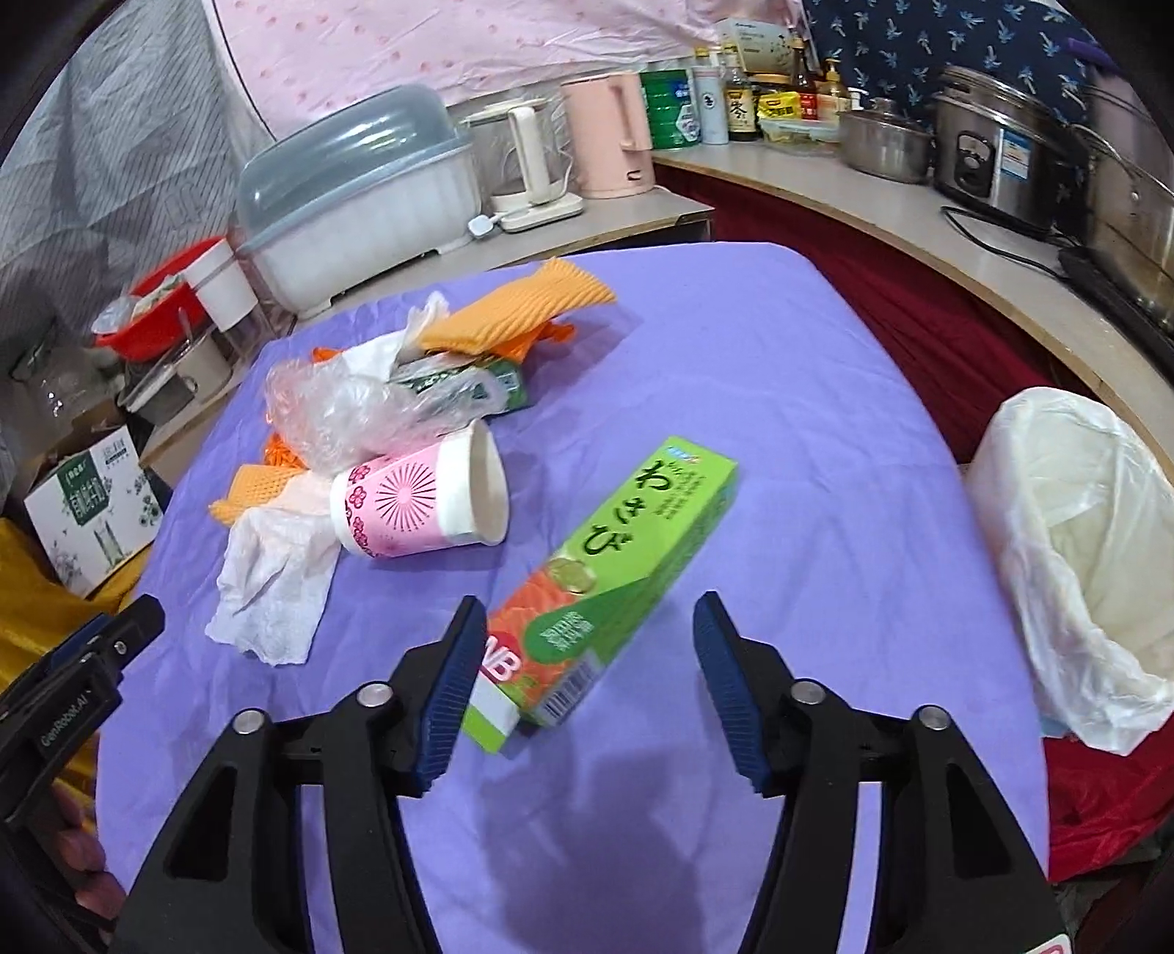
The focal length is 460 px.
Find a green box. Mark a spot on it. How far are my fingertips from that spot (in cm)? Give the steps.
Where the fingertips would meet: at (594, 619), depth: about 12.9 cm
Green box: at (610, 580), depth: about 18.1 cm
Ahead = object depth - fingertip depth = 18.1 - 12.9 = 5.2 cm
Right of the fingertips: about 0.7 cm
Down from the fingertips: about -0.2 cm
Distance = sqrt(ahead^2 + right^2 + down^2) = sqrt(5.2^2 + 0.7^2 + (-0.2)^2) = 5.3 cm
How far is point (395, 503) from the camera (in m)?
0.202
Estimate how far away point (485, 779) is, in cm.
16.0
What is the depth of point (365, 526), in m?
0.206
